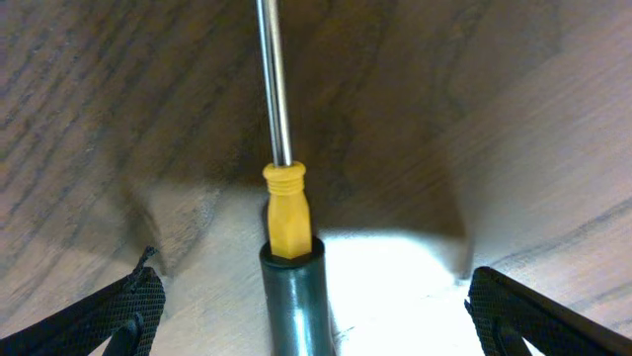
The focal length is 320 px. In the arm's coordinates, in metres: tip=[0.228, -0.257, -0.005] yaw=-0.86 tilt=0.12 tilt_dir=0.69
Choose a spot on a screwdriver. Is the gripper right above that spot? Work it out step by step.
Screwdriver: pixel (287, 214)
Going straight down, the gripper lands at: (312, 294)
Error right in the picture ≈ -0.006 m
Error up in the picture ≈ 0.029 m
Picture right, in the arm's axes = (cos(yaw), sin(yaw)) = (cos(-0.86), sin(-0.86)) = (0.652, -0.758)
Picture up, in the arm's axes = (-sin(yaw), cos(yaw)) = (0.758, 0.652)
Move = error right × picture right + error up × picture up = -0.006 × (0.652, -0.758) + 0.029 × (0.758, 0.652) = (0.018, 0.023) m
New position = tip + move = (0.228, -0.257) + (0.018, 0.023) = (0.246, -0.234) m
Length of the move = √(0.018² + 0.023²) = 0.029 m
Lined up (within 0.02 m)? 0.029 ≥ 0.02, so no
